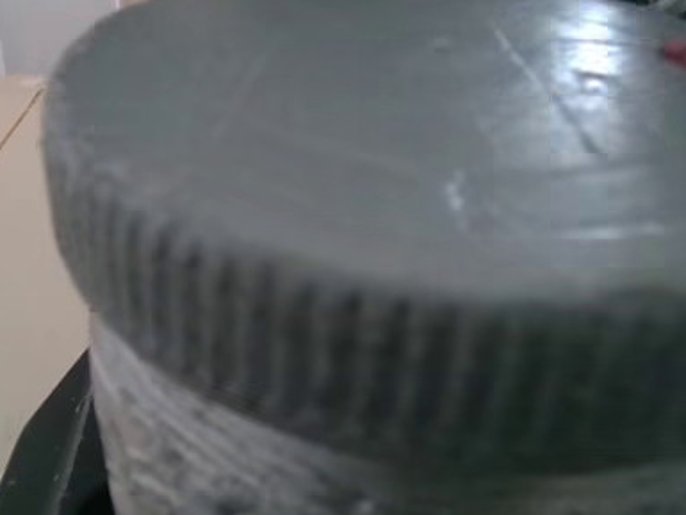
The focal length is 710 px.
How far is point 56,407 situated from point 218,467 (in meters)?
0.022

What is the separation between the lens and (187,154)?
54 millimetres

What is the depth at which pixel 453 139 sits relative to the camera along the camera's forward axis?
0.059m

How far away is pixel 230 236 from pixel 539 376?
0.91 inches

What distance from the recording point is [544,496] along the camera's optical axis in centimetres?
5.8

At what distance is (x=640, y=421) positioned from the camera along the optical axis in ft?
0.171

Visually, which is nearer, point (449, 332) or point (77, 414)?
point (449, 332)

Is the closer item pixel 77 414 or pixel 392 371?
pixel 392 371

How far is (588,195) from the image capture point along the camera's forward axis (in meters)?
0.055

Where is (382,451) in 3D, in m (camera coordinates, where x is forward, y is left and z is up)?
(0.055, -0.003, -0.015)

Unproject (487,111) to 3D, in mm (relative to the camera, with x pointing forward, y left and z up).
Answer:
(64, -13, 13)

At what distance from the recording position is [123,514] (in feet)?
0.214

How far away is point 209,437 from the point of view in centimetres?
6.0

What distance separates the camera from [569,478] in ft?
0.185

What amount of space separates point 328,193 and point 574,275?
0.058 ft

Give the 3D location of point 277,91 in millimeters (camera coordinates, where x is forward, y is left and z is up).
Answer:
(63, 6, 15)

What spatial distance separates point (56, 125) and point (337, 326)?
0.100 ft

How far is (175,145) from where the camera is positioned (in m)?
0.055
